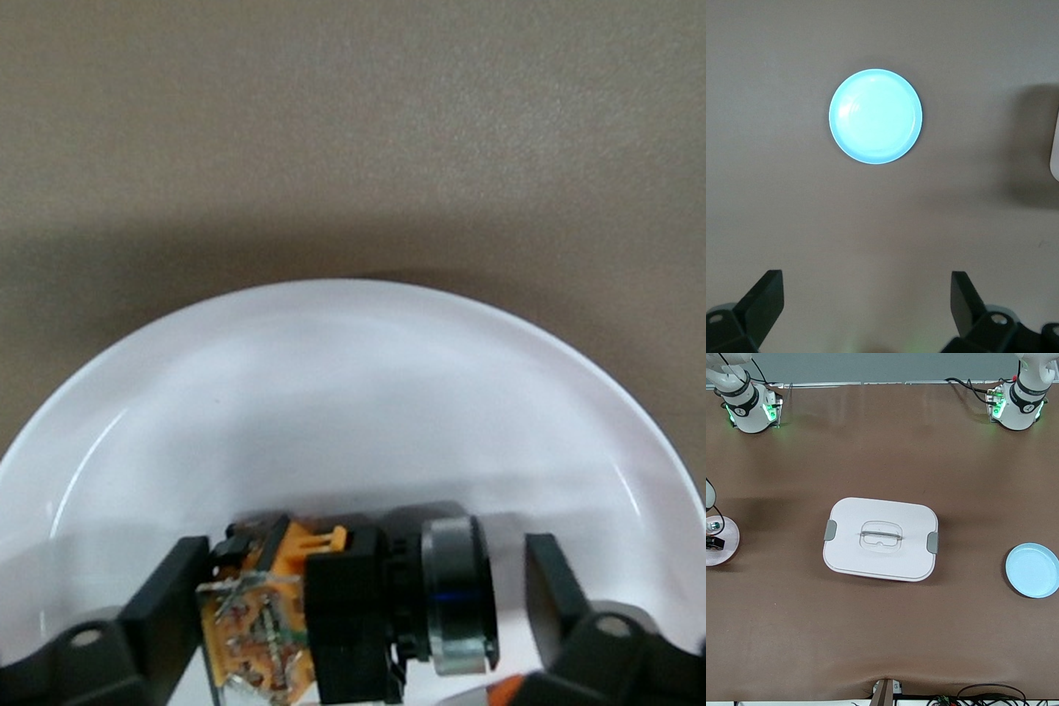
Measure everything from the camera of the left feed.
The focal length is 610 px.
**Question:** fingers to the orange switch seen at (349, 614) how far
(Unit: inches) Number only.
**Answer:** 1.1

